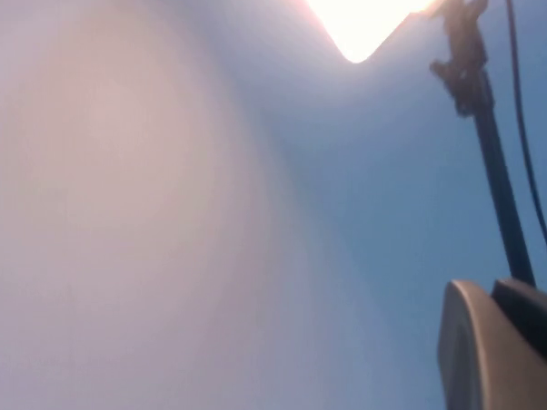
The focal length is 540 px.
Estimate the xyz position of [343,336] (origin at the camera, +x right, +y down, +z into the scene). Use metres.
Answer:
(0.100, 0.189, 0.778)

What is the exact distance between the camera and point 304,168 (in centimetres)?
82.1

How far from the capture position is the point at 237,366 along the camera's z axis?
71.0cm

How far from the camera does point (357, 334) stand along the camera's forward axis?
30.98 inches

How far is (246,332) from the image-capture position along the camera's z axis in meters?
0.727

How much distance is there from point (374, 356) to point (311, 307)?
119mm

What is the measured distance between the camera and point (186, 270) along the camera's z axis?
2.349ft

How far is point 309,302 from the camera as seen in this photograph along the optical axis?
0.773m

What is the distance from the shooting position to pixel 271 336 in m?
0.738

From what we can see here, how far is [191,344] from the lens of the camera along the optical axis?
0.695 m

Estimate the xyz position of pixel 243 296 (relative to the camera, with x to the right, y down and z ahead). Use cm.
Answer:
(-4.1, 12.4, 73.8)

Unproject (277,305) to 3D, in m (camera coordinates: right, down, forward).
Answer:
(0.006, 0.139, 0.753)

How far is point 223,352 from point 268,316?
0.080m

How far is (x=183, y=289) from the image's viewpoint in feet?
2.324

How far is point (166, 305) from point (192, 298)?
0.034m
